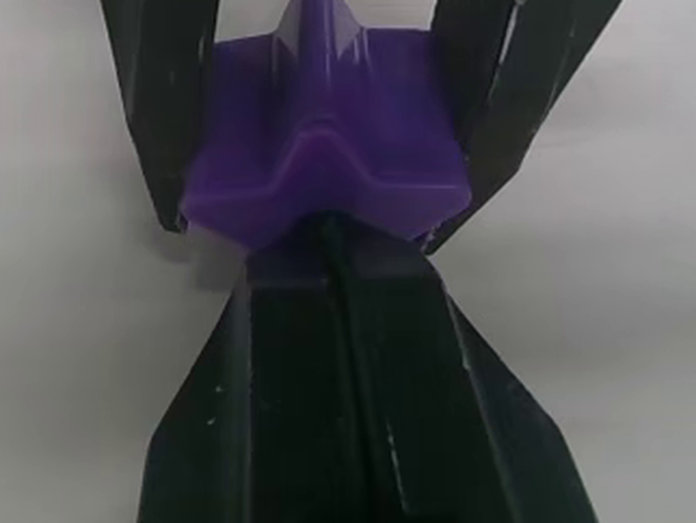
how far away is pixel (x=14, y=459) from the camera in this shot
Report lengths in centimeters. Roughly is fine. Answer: 10 centimeters
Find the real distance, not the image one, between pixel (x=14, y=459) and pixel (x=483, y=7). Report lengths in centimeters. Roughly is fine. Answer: 7 centimeters
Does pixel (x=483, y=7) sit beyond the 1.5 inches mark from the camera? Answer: yep
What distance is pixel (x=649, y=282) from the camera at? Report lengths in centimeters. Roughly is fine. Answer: 12 centimeters
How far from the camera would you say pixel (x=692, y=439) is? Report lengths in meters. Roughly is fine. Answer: 0.11 meters
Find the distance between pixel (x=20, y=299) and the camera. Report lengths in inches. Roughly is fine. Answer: 4 inches
